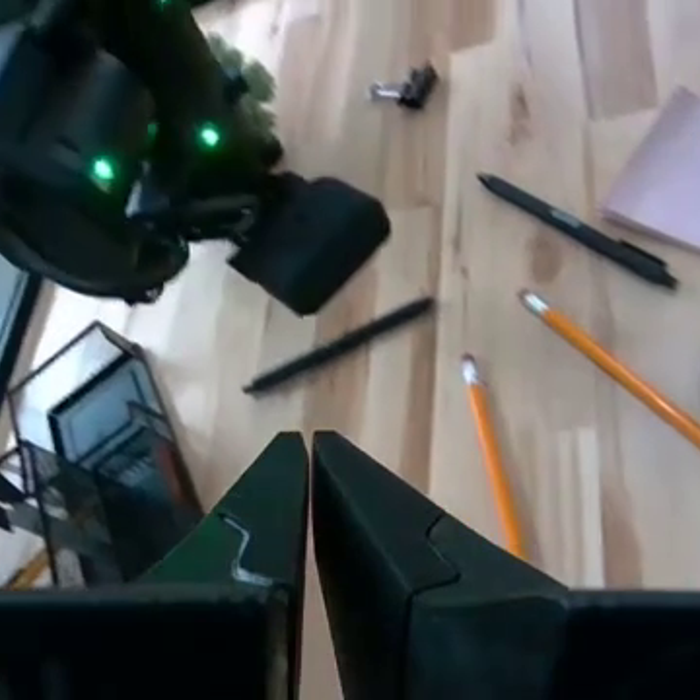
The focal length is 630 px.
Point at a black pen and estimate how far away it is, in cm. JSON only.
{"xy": [648, 265], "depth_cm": 34.2}
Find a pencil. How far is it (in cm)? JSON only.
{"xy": [500, 487], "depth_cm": 33.7}
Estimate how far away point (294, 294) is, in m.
0.261
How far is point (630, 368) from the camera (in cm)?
33.2
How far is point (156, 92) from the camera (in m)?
0.218
